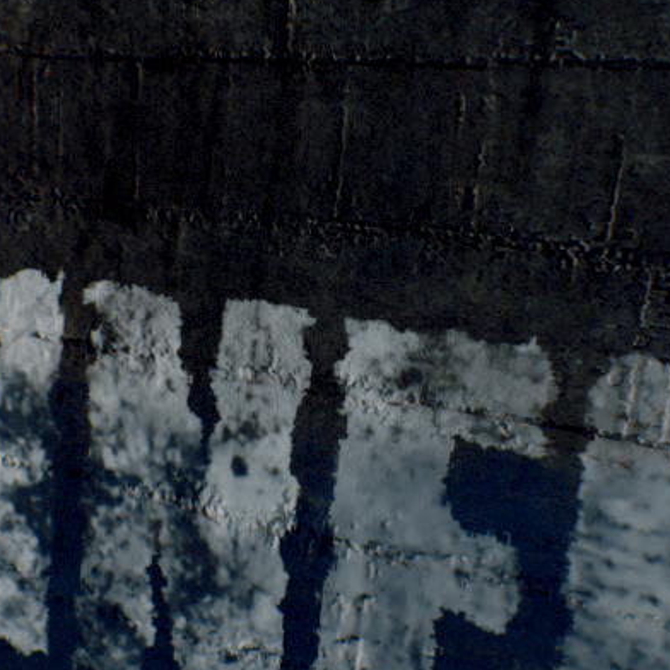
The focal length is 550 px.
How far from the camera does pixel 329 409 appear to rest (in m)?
1.21

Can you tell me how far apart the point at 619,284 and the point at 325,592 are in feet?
2.93

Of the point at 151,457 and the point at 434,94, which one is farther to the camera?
the point at 151,457

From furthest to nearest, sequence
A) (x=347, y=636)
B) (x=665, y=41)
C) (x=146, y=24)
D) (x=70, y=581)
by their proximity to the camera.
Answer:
(x=70, y=581) → (x=347, y=636) → (x=146, y=24) → (x=665, y=41)

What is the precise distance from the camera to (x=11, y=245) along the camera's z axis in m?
1.30

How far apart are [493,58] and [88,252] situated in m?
0.98

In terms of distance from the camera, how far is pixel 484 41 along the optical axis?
962 mm

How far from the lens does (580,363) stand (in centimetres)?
108

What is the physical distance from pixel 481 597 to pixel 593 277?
689 mm

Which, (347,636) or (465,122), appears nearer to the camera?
(465,122)

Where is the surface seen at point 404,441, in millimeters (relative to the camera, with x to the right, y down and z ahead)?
(141, 213, 1185)

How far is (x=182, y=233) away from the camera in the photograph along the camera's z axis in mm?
1193

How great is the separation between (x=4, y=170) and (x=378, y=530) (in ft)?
3.97

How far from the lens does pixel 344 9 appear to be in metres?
0.99

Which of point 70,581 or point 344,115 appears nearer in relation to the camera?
point 344,115

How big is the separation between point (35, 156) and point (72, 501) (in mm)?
855

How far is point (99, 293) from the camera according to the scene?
4.16 ft

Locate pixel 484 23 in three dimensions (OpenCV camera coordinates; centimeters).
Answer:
(27, -57, 95)

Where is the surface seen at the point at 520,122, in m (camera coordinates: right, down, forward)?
(0.35, -0.40, 1.00)

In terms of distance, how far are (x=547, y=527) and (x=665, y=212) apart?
0.64 metres

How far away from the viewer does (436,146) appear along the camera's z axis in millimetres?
1037

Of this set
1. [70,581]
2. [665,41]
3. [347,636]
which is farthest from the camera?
[70,581]

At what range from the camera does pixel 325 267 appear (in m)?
1.14
